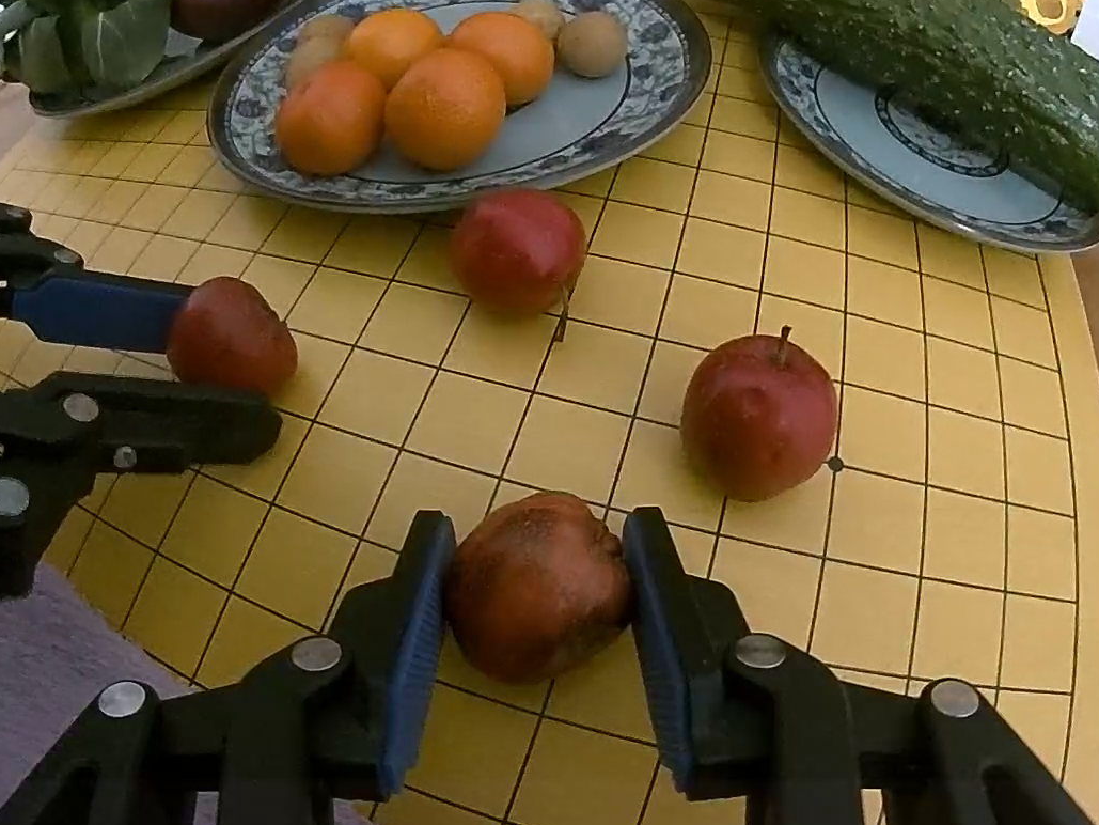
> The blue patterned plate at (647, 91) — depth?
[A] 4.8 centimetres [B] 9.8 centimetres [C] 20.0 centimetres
C
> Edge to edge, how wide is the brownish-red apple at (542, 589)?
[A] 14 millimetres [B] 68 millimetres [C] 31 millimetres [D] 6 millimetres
C
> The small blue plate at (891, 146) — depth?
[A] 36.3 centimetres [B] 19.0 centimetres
B
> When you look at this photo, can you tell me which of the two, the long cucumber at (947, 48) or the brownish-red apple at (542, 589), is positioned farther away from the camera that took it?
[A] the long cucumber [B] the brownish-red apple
A
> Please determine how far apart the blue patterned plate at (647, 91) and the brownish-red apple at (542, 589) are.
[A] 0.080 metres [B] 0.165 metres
B
